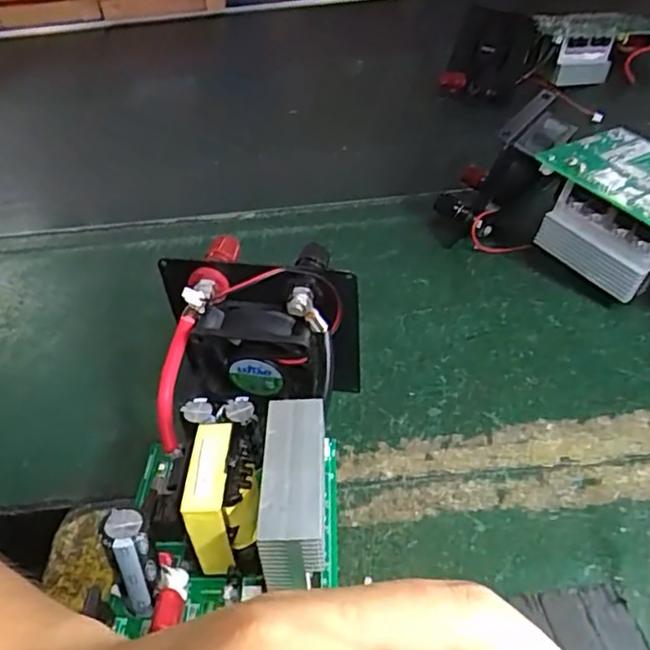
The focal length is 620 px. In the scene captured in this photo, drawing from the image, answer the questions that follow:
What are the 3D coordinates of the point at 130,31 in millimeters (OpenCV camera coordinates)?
(-368, -553, 1181)

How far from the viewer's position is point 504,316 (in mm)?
394

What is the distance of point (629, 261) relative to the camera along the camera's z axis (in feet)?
1.207

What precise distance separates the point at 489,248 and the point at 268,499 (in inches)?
11.32

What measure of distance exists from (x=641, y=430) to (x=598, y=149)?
0.184 m

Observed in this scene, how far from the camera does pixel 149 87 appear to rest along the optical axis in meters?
1.162

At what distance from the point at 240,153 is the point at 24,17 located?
0.488 m

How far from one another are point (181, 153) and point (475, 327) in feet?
3.065

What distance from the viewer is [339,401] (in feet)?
1.138

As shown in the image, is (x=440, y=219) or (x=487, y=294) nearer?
(x=487, y=294)

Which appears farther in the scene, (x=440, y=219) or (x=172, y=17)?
(x=172, y=17)

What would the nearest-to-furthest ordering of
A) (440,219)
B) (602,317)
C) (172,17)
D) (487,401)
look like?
(487,401) → (602,317) → (440,219) → (172,17)

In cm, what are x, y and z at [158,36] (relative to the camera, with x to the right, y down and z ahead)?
(-31.4, -54.1, 118.0)

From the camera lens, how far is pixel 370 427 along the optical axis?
32.9cm

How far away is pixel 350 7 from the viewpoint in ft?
3.855

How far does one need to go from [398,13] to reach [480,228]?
0.888 m

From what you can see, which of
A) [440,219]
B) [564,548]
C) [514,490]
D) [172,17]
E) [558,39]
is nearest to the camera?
[564,548]

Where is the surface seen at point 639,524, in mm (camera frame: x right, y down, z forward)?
(136, 87, 275)

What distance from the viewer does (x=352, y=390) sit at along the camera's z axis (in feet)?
1.142

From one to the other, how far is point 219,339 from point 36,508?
0.126 metres

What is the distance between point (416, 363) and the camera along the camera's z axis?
36.4 cm

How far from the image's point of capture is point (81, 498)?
30.7 centimetres

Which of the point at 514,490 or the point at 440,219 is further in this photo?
the point at 440,219
